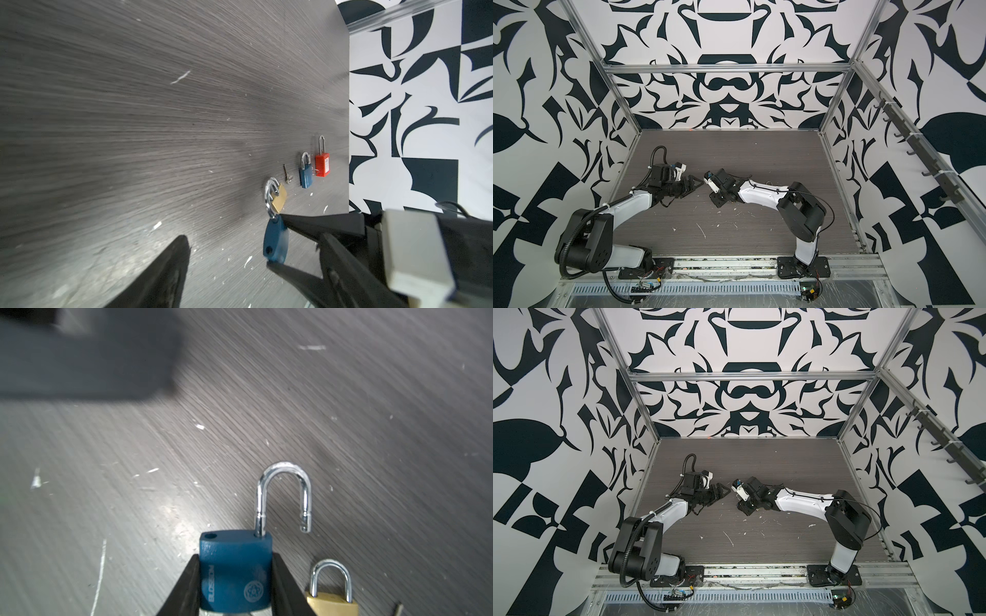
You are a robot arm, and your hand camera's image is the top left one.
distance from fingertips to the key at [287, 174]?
Estimated at 210 mm.
